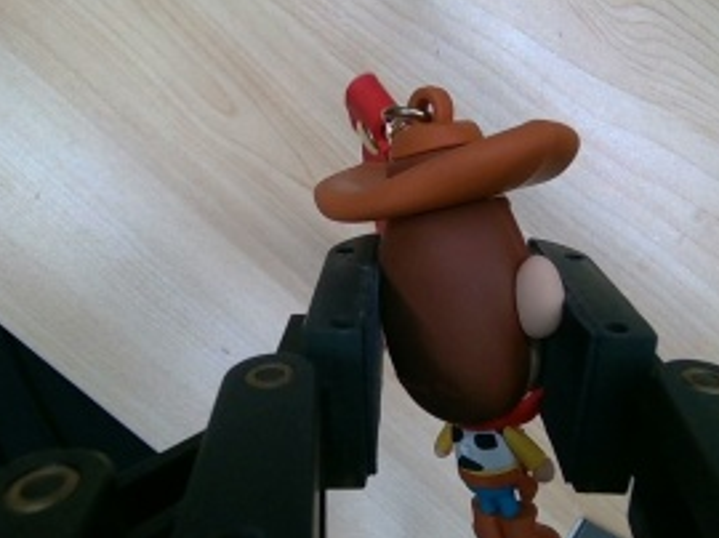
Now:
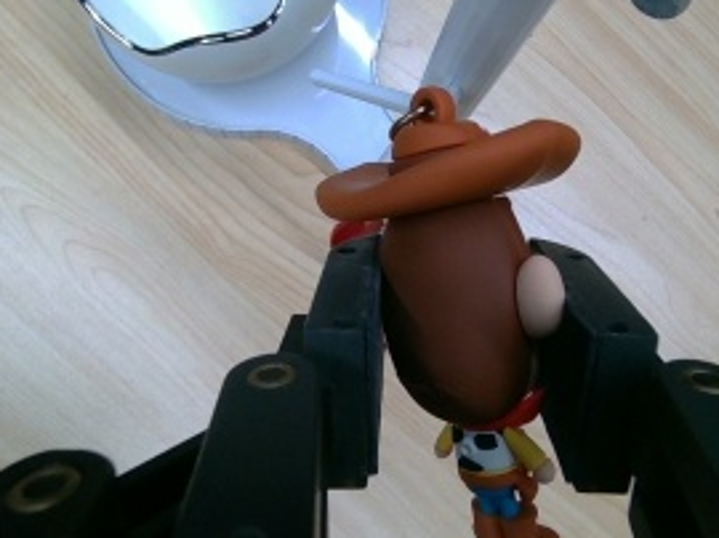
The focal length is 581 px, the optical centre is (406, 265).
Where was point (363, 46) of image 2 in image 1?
out of view
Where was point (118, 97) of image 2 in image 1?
out of view
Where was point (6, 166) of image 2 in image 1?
out of view
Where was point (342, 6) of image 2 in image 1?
out of view
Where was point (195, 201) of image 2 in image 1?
out of view
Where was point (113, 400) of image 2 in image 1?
[84, 116]
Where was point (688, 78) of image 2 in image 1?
out of view
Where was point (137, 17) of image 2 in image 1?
out of view
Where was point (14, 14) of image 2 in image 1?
out of view
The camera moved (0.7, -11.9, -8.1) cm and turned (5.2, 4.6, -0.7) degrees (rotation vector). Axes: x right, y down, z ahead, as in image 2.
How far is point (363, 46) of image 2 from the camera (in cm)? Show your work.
Same point in image 1: out of view, so can't triangulate
Estimated depth ~ 34.4 cm
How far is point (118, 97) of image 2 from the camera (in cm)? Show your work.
Same point in image 1: out of view, so can't triangulate
Estimated depth ~ 32.9 cm
